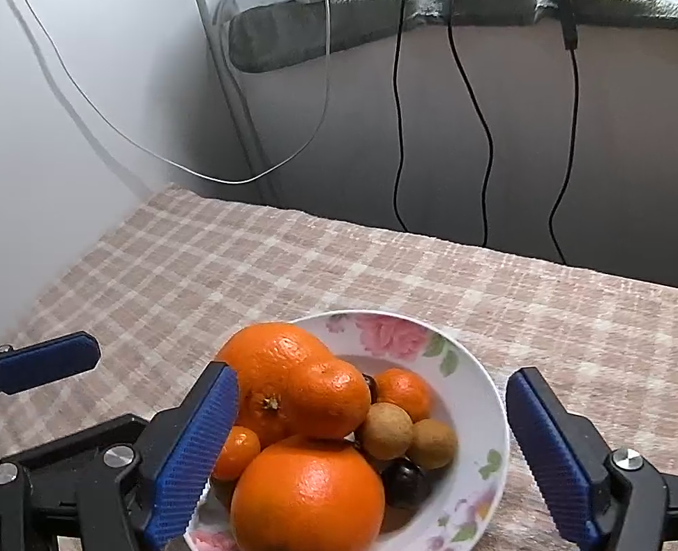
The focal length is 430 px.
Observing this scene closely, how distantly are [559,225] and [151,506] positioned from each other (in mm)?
443

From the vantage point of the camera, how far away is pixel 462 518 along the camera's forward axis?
0.16 m

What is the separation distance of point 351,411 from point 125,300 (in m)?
0.31

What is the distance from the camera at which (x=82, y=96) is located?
430 millimetres

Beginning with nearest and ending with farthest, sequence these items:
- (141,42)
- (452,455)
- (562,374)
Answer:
(452,455) → (562,374) → (141,42)

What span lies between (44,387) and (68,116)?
318 millimetres

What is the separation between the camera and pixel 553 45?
30.0 cm

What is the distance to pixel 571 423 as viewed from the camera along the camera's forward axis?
0.08 meters

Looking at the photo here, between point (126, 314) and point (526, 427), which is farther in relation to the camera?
point (126, 314)

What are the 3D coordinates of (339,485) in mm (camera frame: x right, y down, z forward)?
(-1, 81, 152)

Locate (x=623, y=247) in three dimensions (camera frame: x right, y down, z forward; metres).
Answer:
(0.293, -0.026, 0.372)

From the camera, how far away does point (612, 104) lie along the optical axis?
0.976 ft

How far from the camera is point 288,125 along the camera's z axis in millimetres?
571

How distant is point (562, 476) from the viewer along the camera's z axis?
74 mm

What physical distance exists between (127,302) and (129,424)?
304 mm

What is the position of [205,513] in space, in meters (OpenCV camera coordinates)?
(-0.071, 0.123, 0.191)

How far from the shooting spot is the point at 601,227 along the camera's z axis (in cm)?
37.6

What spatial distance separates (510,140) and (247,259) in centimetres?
27.9

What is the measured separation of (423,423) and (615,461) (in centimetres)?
13.3

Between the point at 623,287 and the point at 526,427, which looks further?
the point at 623,287

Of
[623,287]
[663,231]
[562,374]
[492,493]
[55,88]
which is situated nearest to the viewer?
[492,493]

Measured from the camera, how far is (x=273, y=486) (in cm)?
14.9

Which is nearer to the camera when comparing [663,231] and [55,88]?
[663,231]
